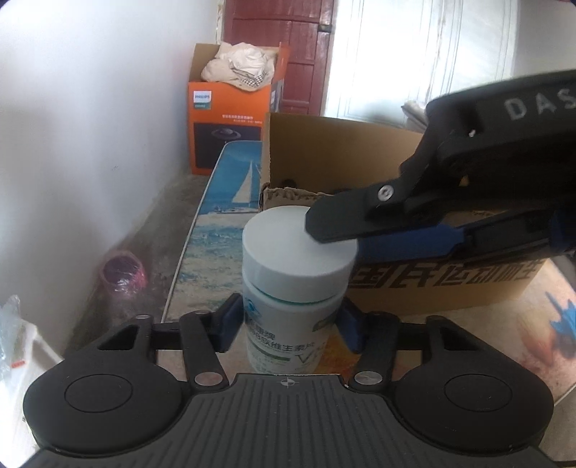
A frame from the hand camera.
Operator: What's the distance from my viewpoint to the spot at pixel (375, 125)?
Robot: 311mm
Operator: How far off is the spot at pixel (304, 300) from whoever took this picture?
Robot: 101mm
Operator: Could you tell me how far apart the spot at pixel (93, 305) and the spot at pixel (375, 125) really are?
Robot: 889mm
